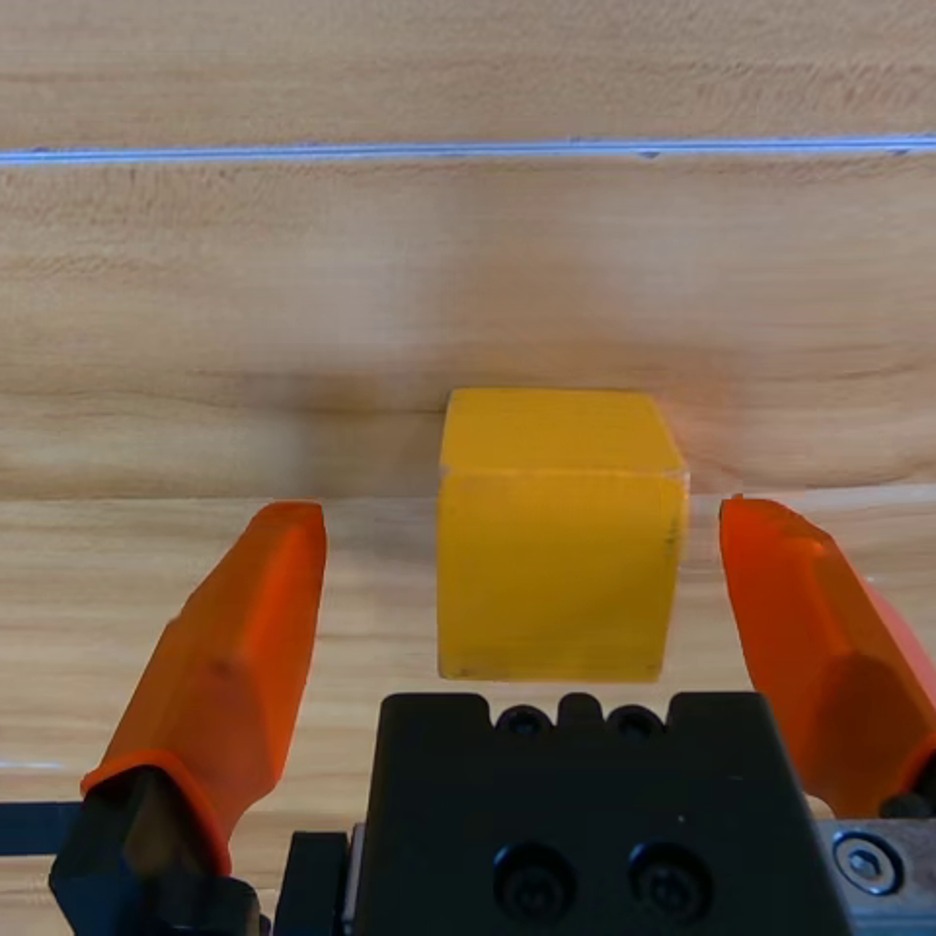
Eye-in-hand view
Jaw opening for the yellow cube at (x=560, y=531)?
1) 3.7 centimetres 2) 0.8 centimetres 3) 1.7 centimetres 4) 0.4 centimetres
1)
What would a ruler say the yellow cube at (x=560, y=531) is, lengthwise?
1) 34.8 centimetres 2) 18.5 centimetres 3) 5.2 centimetres 4) 9.8 centimetres
3)
Along the viewing direction, how far away is the yellow cube at (x=560, y=531)?
1) 11.6 centimetres 2) 25.0 centimetres
1)
